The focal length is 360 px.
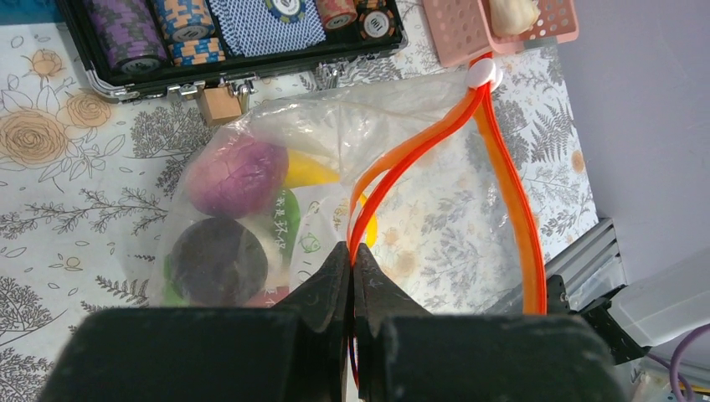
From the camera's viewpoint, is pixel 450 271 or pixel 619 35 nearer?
pixel 450 271

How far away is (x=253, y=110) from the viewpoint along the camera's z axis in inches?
12.49

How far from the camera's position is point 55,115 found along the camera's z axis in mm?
260

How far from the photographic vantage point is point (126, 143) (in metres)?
0.282

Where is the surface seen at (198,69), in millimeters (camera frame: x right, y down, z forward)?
(-122, -104, 275)

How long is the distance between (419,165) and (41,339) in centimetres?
38.0

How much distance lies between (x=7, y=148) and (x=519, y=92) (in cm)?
60.0

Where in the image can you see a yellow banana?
[308, 172]

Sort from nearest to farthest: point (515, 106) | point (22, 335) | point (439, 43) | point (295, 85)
point (22, 335)
point (295, 85)
point (439, 43)
point (515, 106)

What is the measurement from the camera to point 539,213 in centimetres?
56.5

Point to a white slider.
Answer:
[484, 74]

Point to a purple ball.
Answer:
[236,176]

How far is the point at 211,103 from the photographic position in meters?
0.295

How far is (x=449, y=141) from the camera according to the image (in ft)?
1.541

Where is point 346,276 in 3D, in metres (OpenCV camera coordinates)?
(-0.003, 0.021, 0.104)

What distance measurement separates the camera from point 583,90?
637 millimetres

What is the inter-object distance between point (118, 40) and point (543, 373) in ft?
1.012

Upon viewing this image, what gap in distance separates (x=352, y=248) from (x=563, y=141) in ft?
2.031

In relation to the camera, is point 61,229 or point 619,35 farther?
point 619,35

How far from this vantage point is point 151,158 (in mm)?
291
